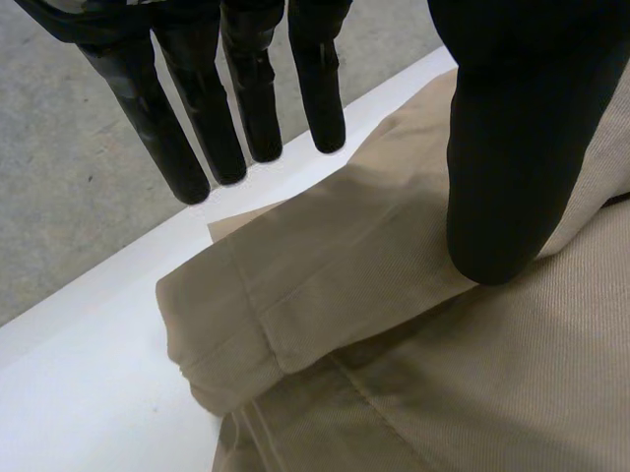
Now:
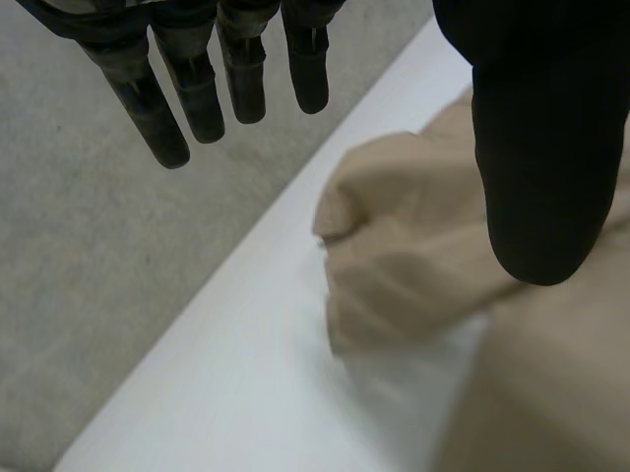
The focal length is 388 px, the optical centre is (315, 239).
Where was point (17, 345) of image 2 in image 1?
out of view
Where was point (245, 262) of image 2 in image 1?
[208, 214]
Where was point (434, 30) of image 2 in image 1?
hidden
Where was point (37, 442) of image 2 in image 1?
out of view
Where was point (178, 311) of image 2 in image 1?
[110, 251]
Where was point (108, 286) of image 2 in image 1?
[29, 194]
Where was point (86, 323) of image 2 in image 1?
out of view
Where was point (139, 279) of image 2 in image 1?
[72, 198]
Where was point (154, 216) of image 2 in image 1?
[113, 128]
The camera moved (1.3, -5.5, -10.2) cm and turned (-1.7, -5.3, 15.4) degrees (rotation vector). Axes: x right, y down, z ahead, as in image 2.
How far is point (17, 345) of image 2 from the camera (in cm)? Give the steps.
Match in image 1: out of view, so can't triangulate
Depth by eye ≈ 56.0 cm
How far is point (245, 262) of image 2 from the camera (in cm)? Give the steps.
Match in image 1: (208, 214)
Lens distortion: small
Corrected for the turn = (208, 214) rotated by (1.7, 5.3, -15.4) degrees = (241, 227)
Disparity in y = 227 − 262 = -35 px
Pixels from centre = 227 − 239 = -12 px
Depth = (focal length × move down − pixels from centre × move ahead) ÷ disparity = (388 × (-5.5) − (-12) × (-10.2)) ÷ (-35) = (-2134 − 122.4) ÷ (-35) = -2256.4 ÷ (-35) = 64.5 cm
